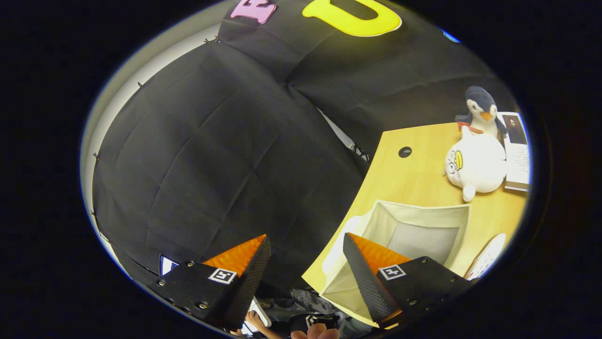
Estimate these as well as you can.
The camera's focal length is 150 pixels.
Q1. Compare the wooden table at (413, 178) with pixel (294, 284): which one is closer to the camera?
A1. the wooden table at (413, 178)

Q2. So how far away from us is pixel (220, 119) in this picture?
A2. 66.6 centimetres

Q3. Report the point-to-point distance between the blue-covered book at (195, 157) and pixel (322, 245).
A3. This image doesn't seem to have a blue-covered book in it.

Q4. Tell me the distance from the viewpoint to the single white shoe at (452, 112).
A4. No single white shoe in view, so I can't say.

